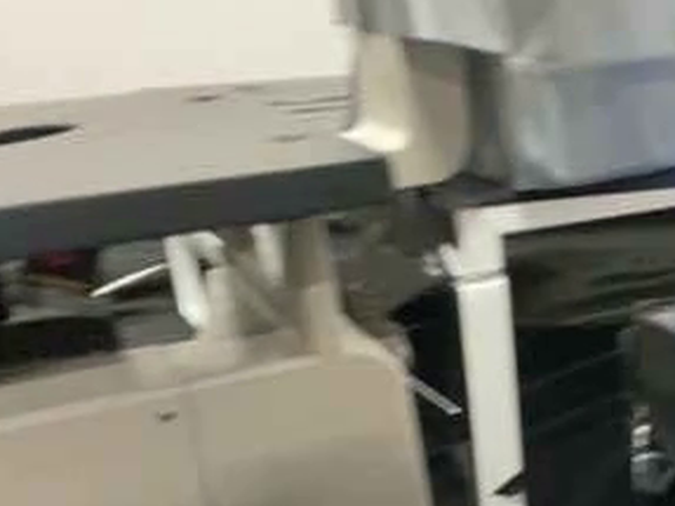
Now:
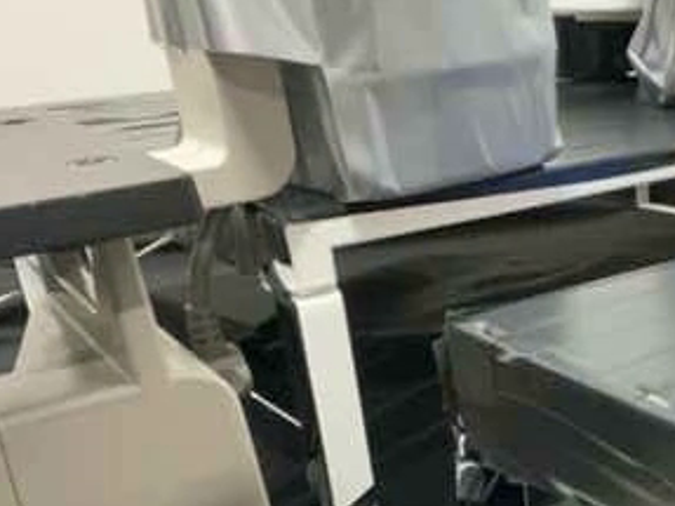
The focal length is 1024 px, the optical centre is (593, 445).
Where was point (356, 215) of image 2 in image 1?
[526, 203]
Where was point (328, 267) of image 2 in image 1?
[495, 252]
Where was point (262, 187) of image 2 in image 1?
[437, 172]
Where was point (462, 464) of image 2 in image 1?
[640, 455]
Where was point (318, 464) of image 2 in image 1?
[466, 446]
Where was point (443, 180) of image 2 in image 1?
[610, 172]
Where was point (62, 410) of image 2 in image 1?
[245, 378]
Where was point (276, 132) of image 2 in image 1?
[454, 119]
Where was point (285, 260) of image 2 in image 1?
[453, 244]
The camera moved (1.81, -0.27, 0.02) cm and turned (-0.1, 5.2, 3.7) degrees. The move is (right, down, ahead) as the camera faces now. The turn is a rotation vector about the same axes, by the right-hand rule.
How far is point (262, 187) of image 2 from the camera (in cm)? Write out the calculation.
Match in image 1: (437, 172)
Lens distortion: small
Without the rotation = (437, 172) rotated by (0.1, -5.2, -3.7) degrees = (322, 179)
Shift in x = 322 - 262 = 60 px
Pixels from centre = 322 - 593 = -271 px
Depth = (focal length × move right - pixels from centre × move ahead) / shift = (1024 × 1.81 - (-271) × 0.02) / 60 = (1853.44 - (-5.42)) / 60 = 1858.86 / 60 = 31.0 cm
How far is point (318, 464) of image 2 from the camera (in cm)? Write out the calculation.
Match in image 1: (466, 446)
Lens distortion: small
Without the rotation = (466, 446) rotated by (0.1, -5.2, -3.7) degrees = (371, 456)
Shift in x = 371 - 318 = 53 px
Pixels from centre = 371 - 593 = -222 px
Depth = (focal length × move right - pixels from centre × move ahead) / shift = (1024 × 1.81 - (-222) × 0.02) / 53 = (1853.44 - (-4.44)) / 53 = 1857.88 / 53 = 35.1 cm
